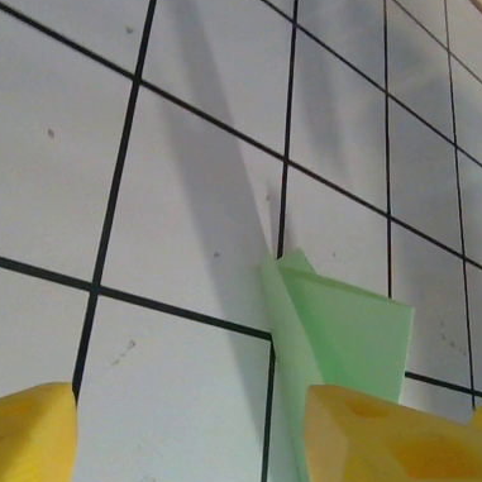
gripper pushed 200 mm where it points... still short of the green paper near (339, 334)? no
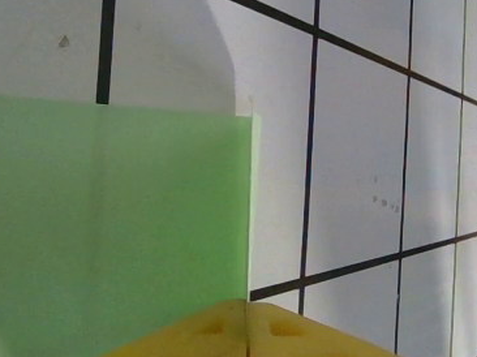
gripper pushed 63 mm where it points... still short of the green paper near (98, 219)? no
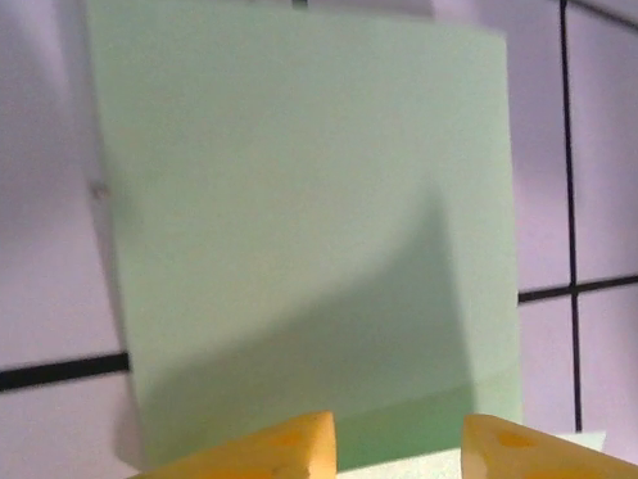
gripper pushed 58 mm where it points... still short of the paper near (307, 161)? no
